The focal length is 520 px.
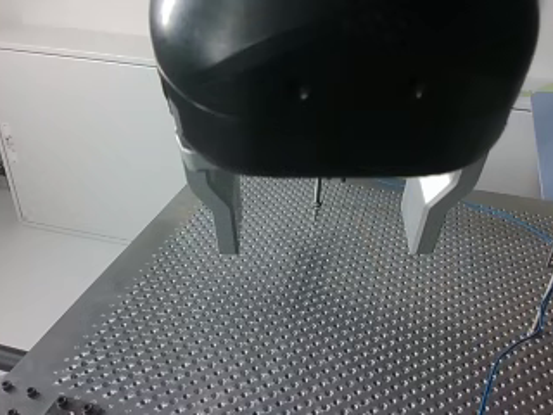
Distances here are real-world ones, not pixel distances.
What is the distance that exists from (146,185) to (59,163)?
0.332 m

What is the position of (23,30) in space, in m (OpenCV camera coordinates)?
(-0.867, -0.606, 1.840)

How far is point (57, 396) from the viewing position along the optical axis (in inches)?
22.17

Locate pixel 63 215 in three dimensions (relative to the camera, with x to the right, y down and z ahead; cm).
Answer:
(-80.5, 3.0, 200.1)

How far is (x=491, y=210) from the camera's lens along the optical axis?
0.956m

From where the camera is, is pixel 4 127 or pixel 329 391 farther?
pixel 4 127

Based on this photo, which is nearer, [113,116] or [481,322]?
[481,322]

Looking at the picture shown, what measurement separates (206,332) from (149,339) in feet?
0.228

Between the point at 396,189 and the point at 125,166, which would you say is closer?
the point at 396,189

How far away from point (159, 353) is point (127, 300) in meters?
0.113

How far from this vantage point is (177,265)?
776mm

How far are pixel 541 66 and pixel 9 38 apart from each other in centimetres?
164.4

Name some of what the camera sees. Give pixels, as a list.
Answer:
- cable (545, 306)

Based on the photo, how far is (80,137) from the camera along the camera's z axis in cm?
179.4

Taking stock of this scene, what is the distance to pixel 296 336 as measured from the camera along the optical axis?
0.658 metres

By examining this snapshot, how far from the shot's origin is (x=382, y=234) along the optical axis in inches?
34.43

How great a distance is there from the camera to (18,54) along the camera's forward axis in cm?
170.3

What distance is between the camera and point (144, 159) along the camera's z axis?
176.5cm
